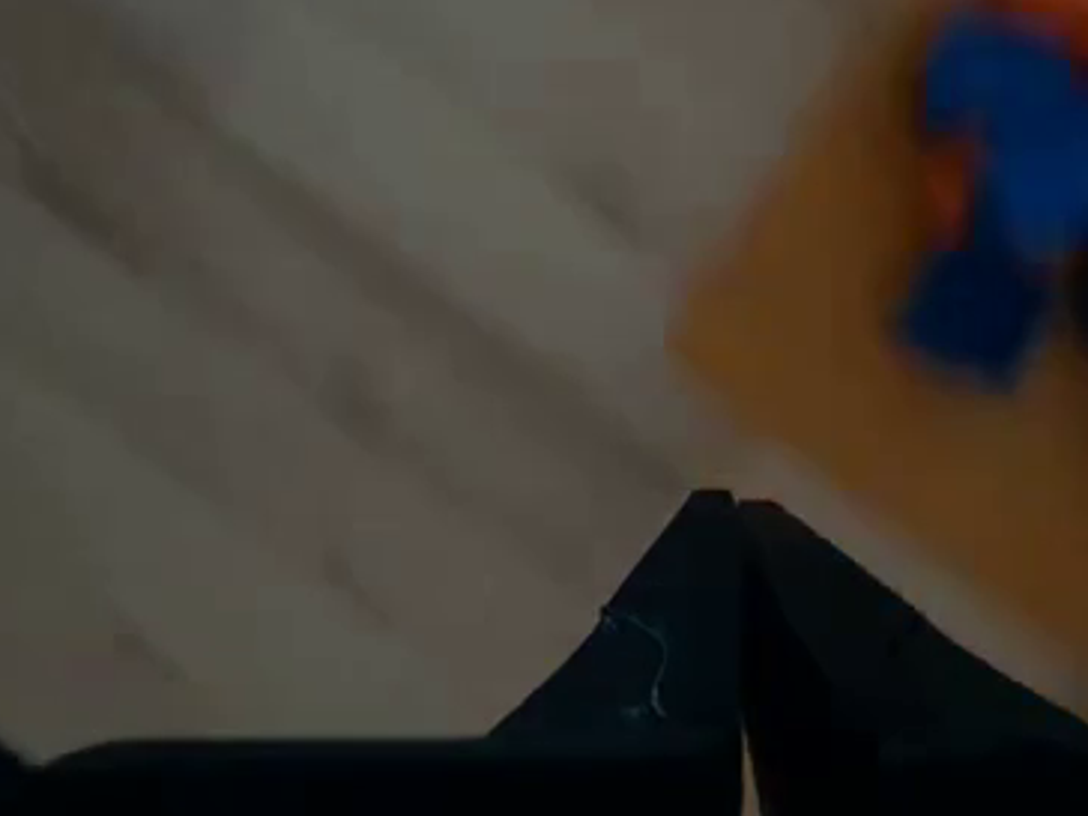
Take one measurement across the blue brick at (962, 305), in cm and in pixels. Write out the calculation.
Real size ≈ 3.3 cm
Edges: (917, 287), (1039, 336)
Apparent size = sqrt((1039 - 917)^2 + (336 - 287)^2) = 131 px
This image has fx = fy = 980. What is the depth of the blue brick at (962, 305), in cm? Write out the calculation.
Distance = focal length * real size / apparent size = 980 * 3.3 / 131 = 24.7 cm
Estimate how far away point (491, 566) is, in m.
0.284
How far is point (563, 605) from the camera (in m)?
0.283
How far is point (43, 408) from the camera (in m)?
0.291
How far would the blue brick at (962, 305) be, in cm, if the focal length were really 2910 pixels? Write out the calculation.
Distance = focal length * real size / apparent size = 2910 * 3.3 / 131 = 73.3 cm
